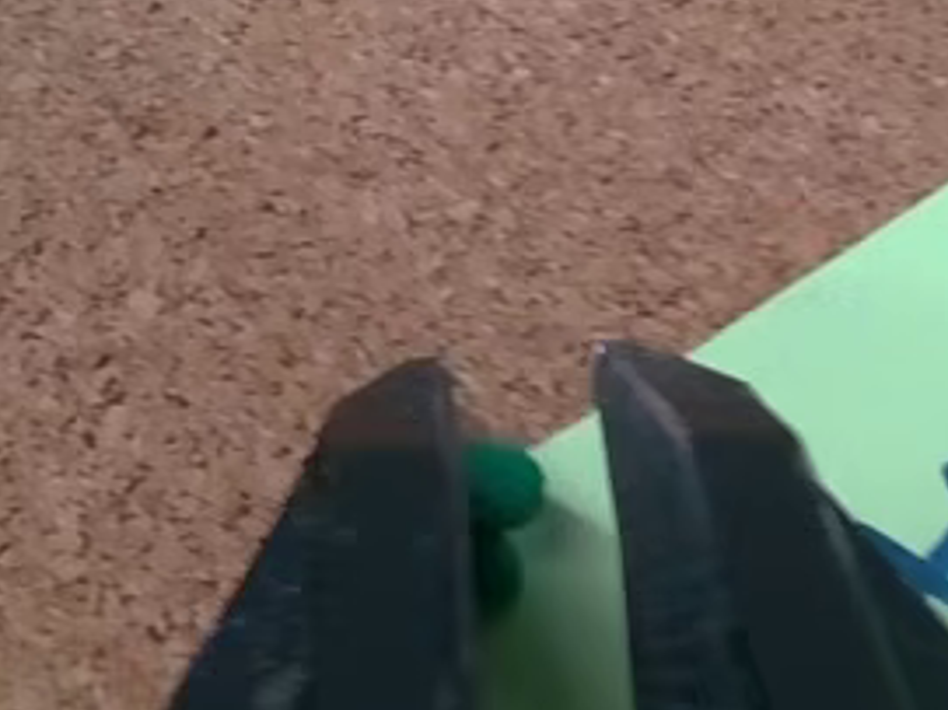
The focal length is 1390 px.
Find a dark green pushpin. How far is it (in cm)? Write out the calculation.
Pixel: (501, 473)
Endpoints: (501, 443), (516, 596)
Size in the image = √((516 - 501)² + (596 - 443)²) = 154 px
Real size ≈ 1.2 cm
Depth = focal length · real size / size in the image = 1390 · 1.2 / 154 = 10.8 cm
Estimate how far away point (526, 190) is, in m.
0.13
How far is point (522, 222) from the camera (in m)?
0.12
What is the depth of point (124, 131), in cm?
13.4
